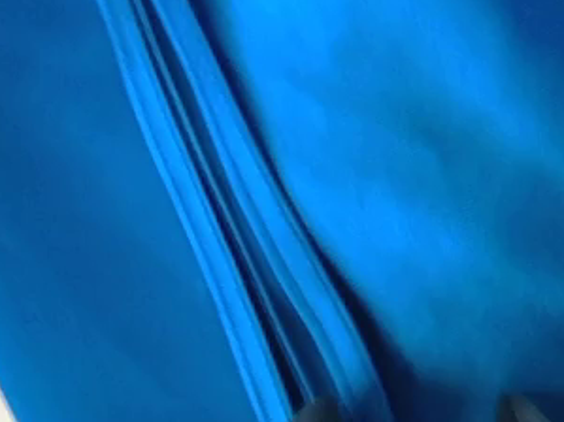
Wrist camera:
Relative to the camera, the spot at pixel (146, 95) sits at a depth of 173 millimeters.
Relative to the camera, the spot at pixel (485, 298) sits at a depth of 141 millimeters.
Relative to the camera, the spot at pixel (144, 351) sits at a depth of 179 millimeters.
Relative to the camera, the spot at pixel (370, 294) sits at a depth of 152 millimeters.
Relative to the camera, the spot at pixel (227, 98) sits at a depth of 164 millimeters.
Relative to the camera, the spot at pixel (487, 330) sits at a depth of 141 millimeters.
